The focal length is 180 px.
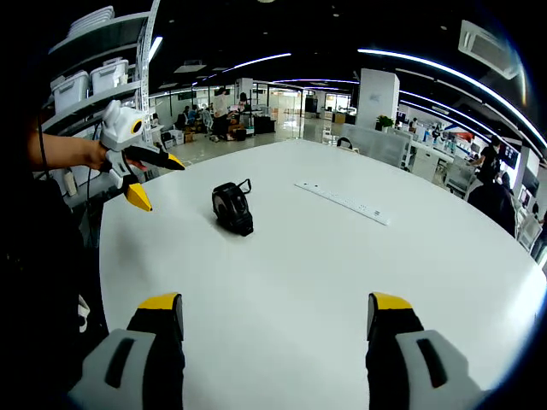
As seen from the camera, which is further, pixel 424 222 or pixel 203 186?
pixel 203 186

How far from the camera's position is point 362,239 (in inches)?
13.49

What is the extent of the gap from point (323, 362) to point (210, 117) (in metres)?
5.28

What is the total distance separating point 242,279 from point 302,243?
0.13m

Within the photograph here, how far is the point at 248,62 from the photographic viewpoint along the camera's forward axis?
394.4 cm

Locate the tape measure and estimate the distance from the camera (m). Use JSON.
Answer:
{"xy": [232, 206], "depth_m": 0.326}

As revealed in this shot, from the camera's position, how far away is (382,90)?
140.94 inches

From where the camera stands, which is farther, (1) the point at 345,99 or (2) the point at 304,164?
(1) the point at 345,99

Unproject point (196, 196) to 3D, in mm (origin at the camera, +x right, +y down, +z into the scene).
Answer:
(-231, -43, 481)

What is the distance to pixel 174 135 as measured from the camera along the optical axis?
3944 mm

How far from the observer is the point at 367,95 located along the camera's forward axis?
3940 millimetres

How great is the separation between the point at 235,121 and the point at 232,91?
2135 mm

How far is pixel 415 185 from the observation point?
613 mm

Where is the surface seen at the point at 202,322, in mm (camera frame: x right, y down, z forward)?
(-101, 151, 195)

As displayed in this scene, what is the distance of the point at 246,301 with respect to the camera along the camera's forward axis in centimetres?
23.2

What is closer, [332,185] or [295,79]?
[332,185]

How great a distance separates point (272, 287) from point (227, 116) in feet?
15.64

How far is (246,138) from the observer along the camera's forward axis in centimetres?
427.9
